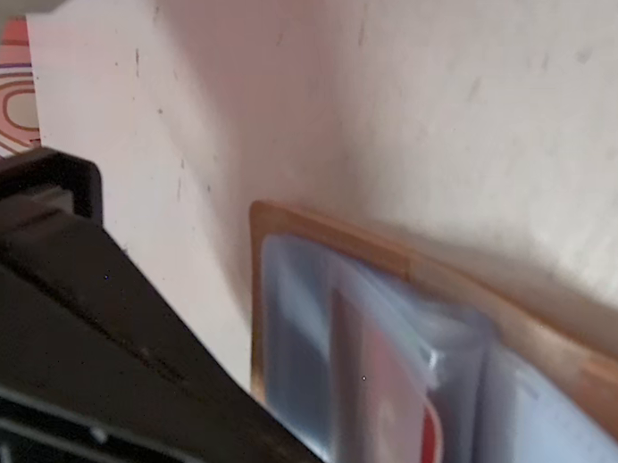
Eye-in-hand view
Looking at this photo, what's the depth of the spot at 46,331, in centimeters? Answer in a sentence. The estimated depth of the spot at 46,331 from the camera is 11.0 cm.
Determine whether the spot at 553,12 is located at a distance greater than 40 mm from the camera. Yes.
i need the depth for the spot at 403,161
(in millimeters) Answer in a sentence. The spot at 403,161 sits 100 mm from the camera.
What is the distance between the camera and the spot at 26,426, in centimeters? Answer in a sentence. In this image, the depth of the spot at 26,426 is roughly 10.3 cm.
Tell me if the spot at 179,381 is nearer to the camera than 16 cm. Yes.
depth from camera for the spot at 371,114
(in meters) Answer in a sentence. From the lens, the spot at 371,114 is about 0.107 m away.
